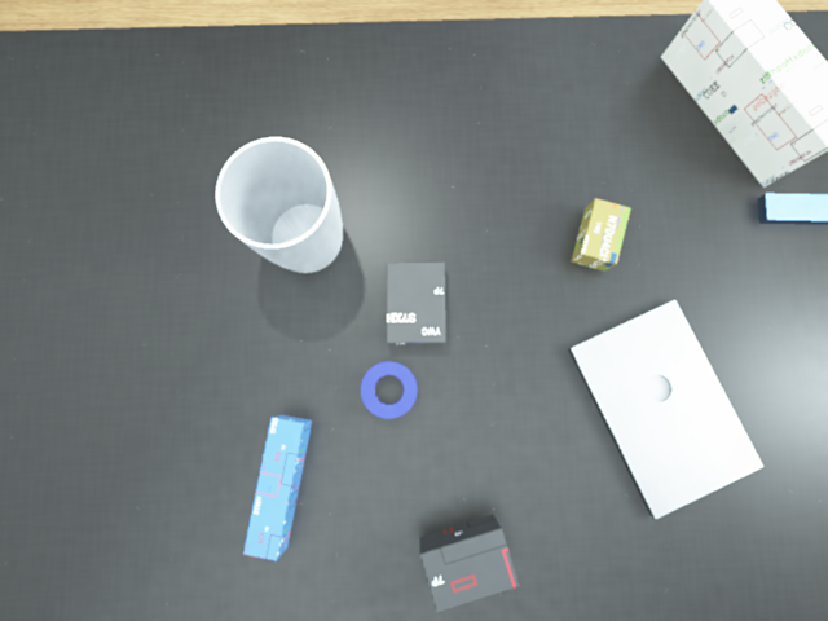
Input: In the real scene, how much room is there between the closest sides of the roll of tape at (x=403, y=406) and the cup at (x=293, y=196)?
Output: 12.2 cm
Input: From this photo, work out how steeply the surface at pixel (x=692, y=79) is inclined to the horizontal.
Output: 90°
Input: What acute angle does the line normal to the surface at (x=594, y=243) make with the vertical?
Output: 0°
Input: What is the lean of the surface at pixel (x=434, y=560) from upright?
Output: 90°
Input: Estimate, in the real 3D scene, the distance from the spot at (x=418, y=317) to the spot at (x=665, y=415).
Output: 28.2 cm
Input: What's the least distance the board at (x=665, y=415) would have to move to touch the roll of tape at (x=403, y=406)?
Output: 17.1 cm
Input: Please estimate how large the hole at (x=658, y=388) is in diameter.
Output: 3.0 cm
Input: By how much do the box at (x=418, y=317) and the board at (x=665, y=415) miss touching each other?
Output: 13.5 cm
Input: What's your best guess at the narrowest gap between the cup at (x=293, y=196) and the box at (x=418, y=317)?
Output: 5.4 cm
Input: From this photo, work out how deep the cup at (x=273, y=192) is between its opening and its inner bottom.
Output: 14.5 cm
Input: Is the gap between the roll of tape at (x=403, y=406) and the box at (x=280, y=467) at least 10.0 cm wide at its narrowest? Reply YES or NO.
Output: NO
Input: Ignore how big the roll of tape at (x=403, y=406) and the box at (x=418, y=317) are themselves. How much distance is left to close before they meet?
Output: 1.9 cm
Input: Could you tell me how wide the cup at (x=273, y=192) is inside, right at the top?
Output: 9.5 cm
